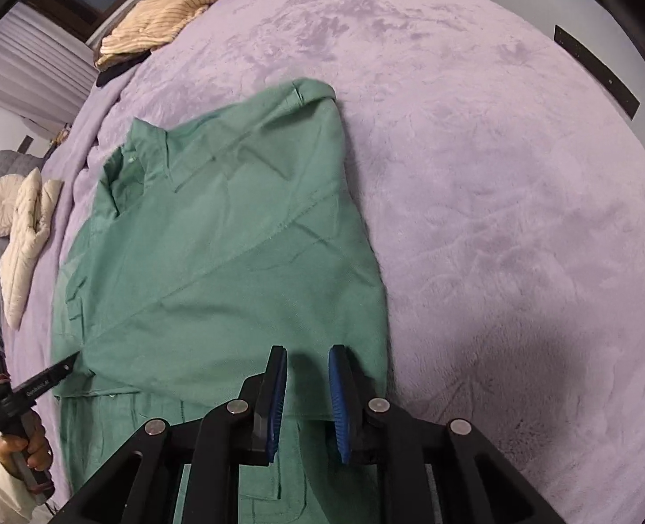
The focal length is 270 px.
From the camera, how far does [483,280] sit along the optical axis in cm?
10.8

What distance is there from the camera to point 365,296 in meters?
0.13

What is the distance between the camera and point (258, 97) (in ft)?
0.57

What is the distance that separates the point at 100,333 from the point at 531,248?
348 mm

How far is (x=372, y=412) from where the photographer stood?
72 millimetres

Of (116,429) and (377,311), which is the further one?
(116,429)

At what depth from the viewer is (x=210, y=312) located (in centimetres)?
15.8

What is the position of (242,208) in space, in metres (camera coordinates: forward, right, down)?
(0.168, -0.051, -0.035)

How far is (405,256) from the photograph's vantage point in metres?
0.13

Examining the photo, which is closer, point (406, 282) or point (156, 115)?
point (406, 282)

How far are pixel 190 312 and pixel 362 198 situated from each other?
0.13 meters

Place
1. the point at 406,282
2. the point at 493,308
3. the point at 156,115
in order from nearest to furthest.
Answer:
the point at 493,308
the point at 406,282
the point at 156,115

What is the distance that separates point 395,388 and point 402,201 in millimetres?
92

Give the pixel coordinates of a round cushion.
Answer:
(1, 205)

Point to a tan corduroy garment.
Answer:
(158, 19)

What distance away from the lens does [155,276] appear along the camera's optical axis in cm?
18.7

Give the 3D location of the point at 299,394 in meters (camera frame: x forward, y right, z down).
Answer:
(0.127, -0.011, 0.067)

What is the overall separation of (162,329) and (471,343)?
19.6cm

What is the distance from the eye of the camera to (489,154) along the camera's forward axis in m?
0.12
